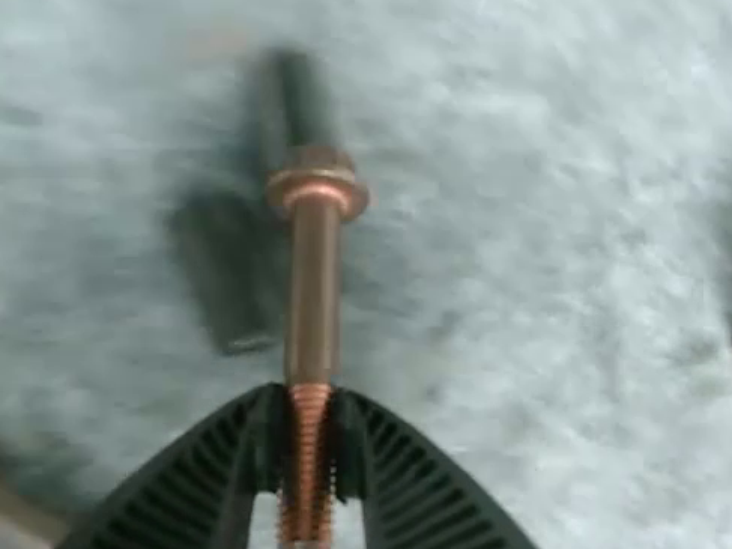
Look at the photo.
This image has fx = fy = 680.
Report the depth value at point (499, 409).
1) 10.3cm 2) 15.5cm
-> 2) 15.5cm
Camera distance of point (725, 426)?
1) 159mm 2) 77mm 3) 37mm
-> 1) 159mm
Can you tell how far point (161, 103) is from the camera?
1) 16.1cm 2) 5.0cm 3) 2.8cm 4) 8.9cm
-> 1) 16.1cm
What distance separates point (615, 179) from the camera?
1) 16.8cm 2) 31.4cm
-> 1) 16.8cm
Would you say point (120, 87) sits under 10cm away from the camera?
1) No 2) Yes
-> 1) No
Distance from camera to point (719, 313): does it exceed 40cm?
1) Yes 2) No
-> 2) No
